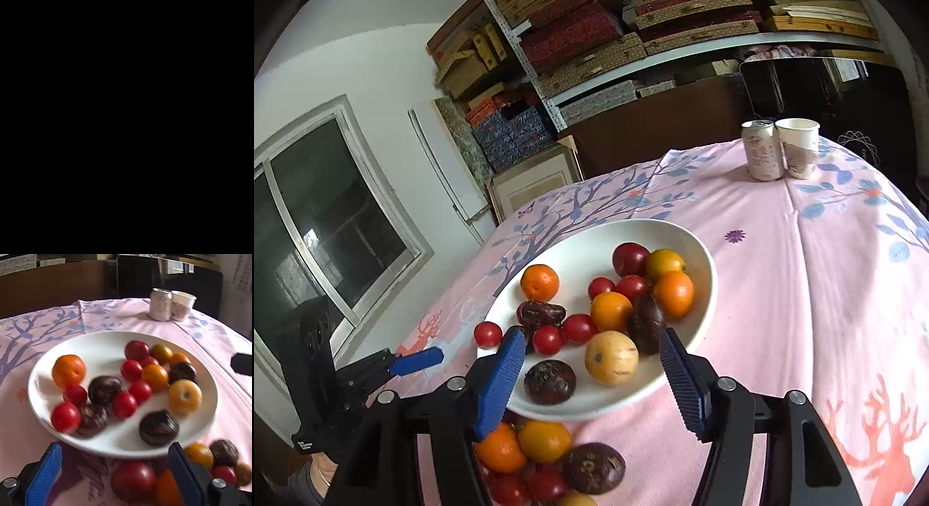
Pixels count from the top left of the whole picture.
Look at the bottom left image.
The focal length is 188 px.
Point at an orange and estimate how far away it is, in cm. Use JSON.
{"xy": [68, 370], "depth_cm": 23.4}
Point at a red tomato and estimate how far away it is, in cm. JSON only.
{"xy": [65, 416], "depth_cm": 16.9}
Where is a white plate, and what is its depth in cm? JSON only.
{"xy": [98, 347], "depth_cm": 32.4}
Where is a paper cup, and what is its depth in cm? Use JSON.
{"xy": [182, 305], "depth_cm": 46.7}
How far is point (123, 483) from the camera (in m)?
0.139
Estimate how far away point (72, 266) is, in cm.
92.5
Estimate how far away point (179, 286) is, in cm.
113.6
